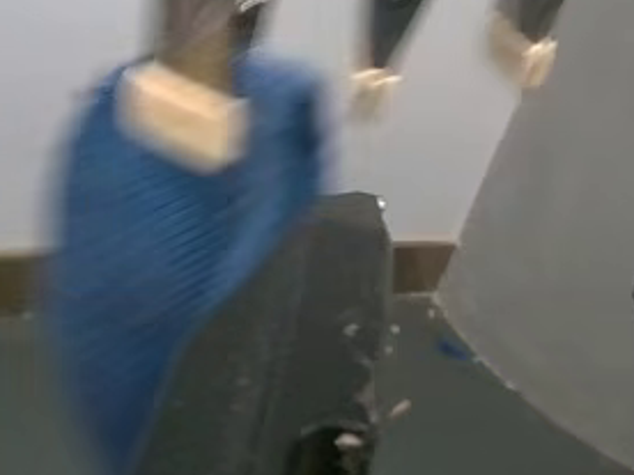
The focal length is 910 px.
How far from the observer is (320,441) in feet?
0.212

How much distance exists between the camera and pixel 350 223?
0.086 meters

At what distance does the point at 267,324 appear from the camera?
73 millimetres

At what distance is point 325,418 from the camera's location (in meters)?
0.065

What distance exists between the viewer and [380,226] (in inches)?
3.45

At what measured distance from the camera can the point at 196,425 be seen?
6.4cm

